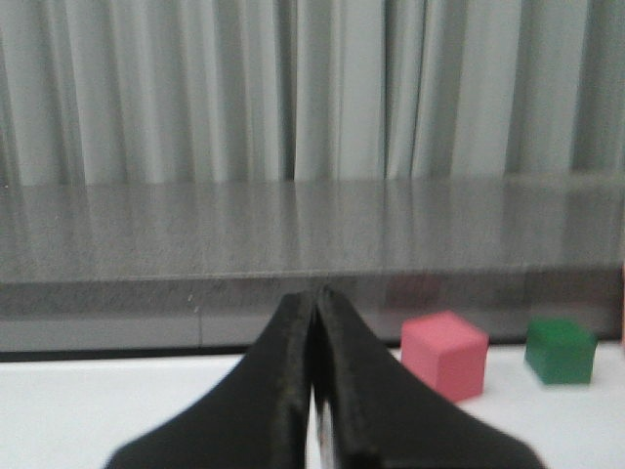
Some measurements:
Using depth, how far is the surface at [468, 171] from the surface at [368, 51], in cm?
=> About 39.6 centimeters.
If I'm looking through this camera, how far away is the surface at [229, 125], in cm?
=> About 115.1 centimeters.
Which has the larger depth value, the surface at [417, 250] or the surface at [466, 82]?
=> The surface at [466, 82].
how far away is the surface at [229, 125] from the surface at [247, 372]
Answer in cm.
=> About 111.3 centimeters.
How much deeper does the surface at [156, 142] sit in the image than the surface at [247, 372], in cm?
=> About 105.9 centimeters.
